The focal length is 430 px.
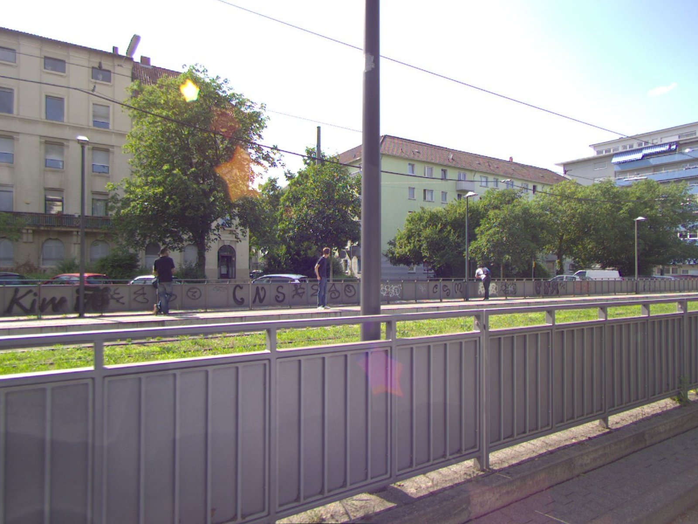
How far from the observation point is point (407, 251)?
132 ft

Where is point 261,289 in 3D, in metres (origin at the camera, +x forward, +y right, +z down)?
(14.07, -2.91, 0.88)

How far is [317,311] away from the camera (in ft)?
40.6

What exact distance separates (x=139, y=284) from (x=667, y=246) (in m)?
58.0

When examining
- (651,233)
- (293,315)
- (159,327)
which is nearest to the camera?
(159,327)

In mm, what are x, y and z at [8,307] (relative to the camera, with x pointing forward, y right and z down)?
(10274, -8480, 1083)

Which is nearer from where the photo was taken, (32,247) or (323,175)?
(323,175)

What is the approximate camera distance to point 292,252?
29985 mm

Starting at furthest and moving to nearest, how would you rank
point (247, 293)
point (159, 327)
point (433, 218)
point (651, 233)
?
1. point (651, 233)
2. point (433, 218)
3. point (247, 293)
4. point (159, 327)

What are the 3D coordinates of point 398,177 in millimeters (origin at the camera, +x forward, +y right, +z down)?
(50719, 5783, -9421)

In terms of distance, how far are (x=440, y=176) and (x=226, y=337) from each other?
160 feet

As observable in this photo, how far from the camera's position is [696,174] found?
237ft

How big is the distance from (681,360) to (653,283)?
3036 cm

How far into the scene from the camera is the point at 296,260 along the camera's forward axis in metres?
29.4

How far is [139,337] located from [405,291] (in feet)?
35.4

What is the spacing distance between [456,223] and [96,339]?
33786 millimetres

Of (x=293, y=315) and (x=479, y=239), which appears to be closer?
(x=293, y=315)

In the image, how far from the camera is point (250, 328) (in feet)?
35.6

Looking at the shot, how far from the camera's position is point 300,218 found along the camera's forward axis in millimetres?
25205

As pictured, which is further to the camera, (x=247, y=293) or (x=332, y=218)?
(x=332, y=218)

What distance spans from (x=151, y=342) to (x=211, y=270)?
102 ft

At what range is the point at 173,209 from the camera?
962 inches

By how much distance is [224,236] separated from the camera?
128 feet
